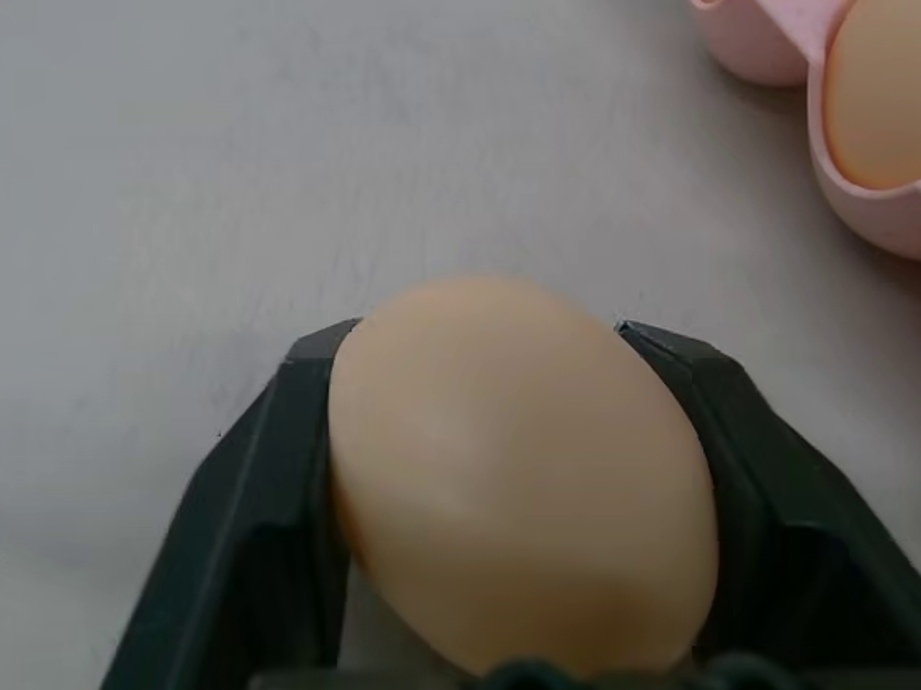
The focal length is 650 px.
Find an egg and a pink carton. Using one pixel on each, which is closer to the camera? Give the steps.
Egg: pixel (522, 484), depth ≈ 6.2 cm
Pink carton: pixel (769, 28), depth ≈ 10.7 cm
Depths: 6.2 < 10.7
Answer: egg
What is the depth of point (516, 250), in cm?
11.1
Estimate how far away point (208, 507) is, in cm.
6.1
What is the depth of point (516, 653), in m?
0.06
